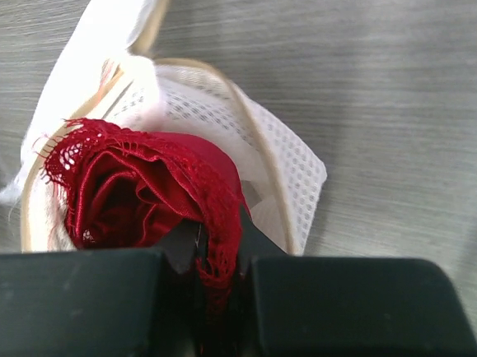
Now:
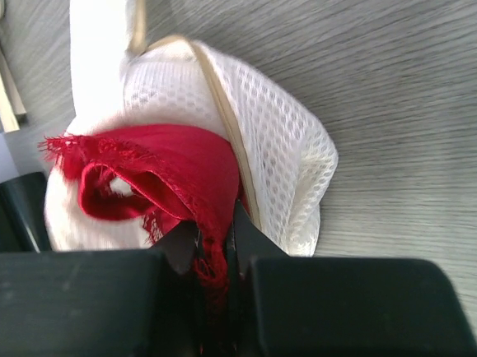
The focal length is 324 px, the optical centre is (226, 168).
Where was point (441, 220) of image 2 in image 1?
hidden
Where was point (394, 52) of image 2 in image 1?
[459, 140]
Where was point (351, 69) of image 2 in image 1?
[414, 140]
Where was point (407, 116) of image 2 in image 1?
[450, 195]
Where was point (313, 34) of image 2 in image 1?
[390, 98]
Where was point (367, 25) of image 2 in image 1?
[444, 110]
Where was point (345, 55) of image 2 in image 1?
[414, 127]
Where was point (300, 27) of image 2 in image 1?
[380, 87]
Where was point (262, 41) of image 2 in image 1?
[335, 84]
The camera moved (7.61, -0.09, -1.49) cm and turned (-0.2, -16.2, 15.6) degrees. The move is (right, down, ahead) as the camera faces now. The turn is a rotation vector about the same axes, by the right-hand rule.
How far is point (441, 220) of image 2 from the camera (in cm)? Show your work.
Match in image 1: hidden, so can't triangulate
Depth ≈ 14.5 cm
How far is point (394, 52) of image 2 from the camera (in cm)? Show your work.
Match in image 1: (459, 140)
Lens distortion: small
Corrected for the turn = (459, 140) rotated by (0.2, 16.2, -15.6) degrees = (614, 35)
Parallax in x = 614 - 394 = 220 px
Pixels from centre = 614 - 226 = 388 px
Depth = (focal length · move right - pixels from centre · move ahead) / parallax = (324 · 7.61 - 388 · (-1.49)) / 220 = (2465.64 - (-578.12)) / 220 = 3043.76 / 220 = 13.8 cm
